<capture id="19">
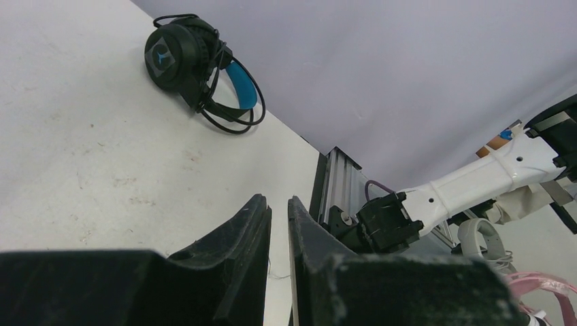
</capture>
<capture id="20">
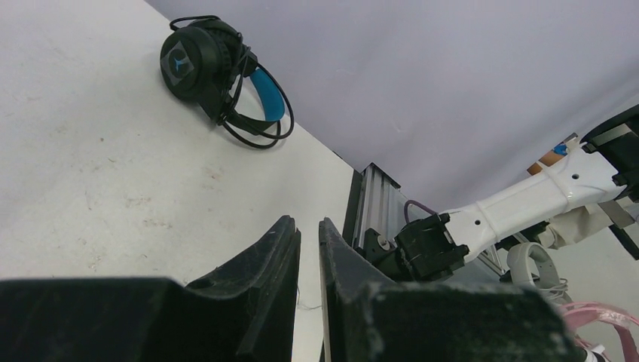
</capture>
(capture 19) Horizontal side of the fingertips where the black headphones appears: left
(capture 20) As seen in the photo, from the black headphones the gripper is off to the right.
